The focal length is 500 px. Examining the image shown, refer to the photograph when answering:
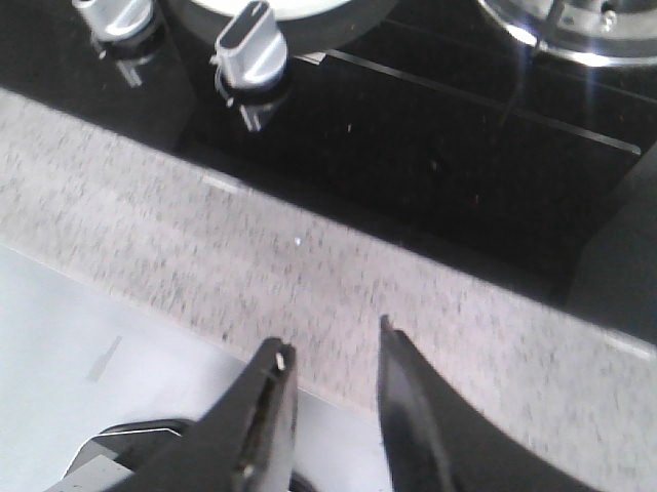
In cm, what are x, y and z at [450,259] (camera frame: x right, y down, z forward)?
(6.5, 1.3, 26.2)

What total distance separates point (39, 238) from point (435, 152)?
22.9 cm

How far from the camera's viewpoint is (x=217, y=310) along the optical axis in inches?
10.44

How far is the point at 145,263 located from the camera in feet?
0.910

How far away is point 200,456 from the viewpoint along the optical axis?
0.227 feet

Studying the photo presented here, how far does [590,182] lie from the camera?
0.273m

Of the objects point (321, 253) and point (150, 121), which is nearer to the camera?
point (321, 253)

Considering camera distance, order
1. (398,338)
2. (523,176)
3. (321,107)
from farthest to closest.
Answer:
1. (321,107)
2. (523,176)
3. (398,338)

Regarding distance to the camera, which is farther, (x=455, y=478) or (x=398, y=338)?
(x=398, y=338)

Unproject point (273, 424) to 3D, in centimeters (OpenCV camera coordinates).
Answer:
(-0.9, 3.2, 8.5)

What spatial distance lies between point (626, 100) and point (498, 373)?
0.176 metres

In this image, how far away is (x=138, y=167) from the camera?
0.301 m

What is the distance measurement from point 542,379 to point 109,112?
0.287m

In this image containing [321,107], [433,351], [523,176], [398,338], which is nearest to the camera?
[398,338]

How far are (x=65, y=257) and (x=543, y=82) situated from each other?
29.2 cm

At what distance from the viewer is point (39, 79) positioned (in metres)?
0.328

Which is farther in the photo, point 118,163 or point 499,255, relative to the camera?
point 118,163

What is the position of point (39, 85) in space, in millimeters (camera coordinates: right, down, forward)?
(-183, -95, 327)

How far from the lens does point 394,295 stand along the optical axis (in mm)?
262

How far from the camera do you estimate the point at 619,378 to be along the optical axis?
9.38 inches

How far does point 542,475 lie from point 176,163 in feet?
0.896

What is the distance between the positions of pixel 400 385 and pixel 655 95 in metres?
0.289

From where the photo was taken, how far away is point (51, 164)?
30.6 centimetres
